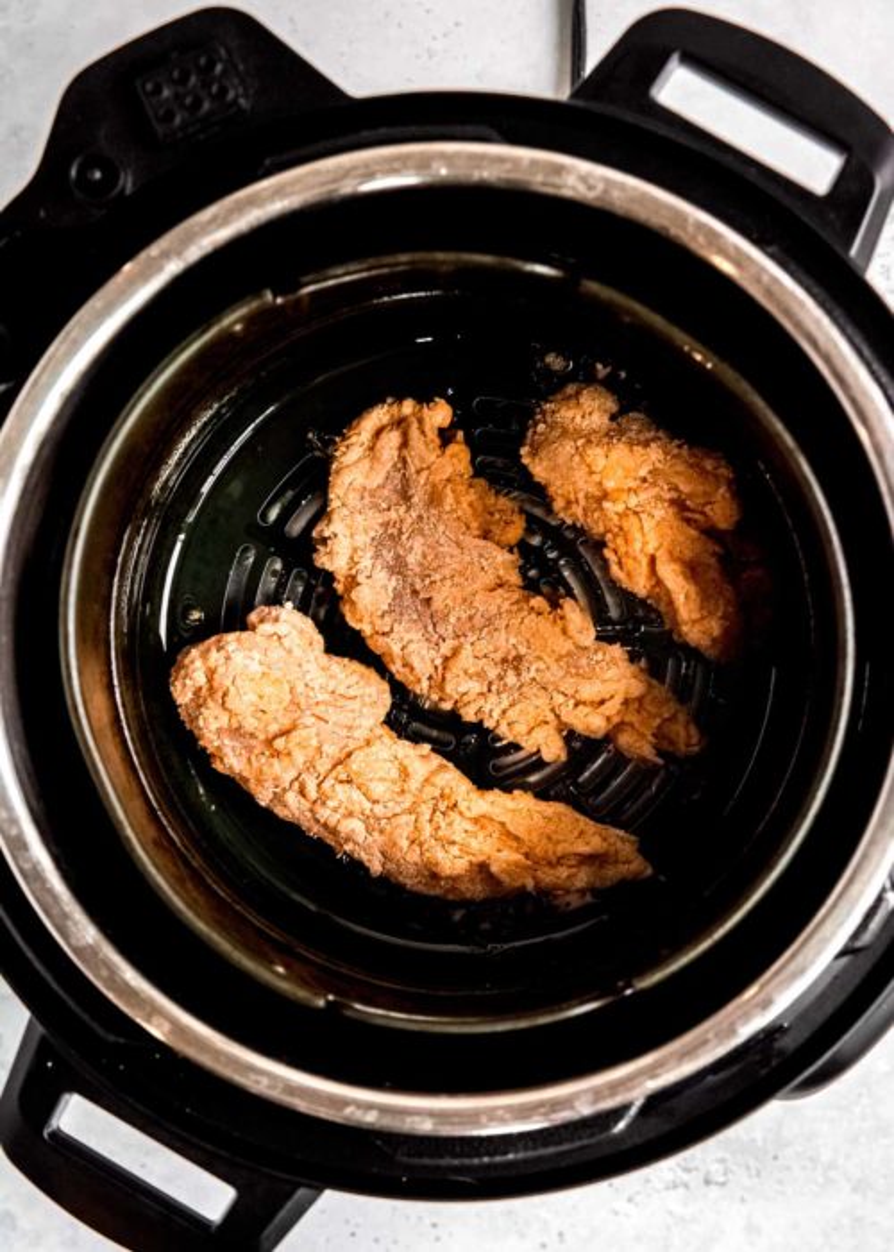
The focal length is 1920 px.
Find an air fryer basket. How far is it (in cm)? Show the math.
Position in the image: (251, 546)
Opposite edges: (387, 195), (522, 1018)
Apparent size = √((522 - 387)² + (1018 - 195)²) = 834 px
Physical size ≈ 22.0 cm
Depth = focal length × physical size / apparent size = 1920 × 22.0 / 834 = 50.6 cm
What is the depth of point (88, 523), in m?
0.48
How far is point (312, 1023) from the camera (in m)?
0.48
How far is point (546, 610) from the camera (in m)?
0.51
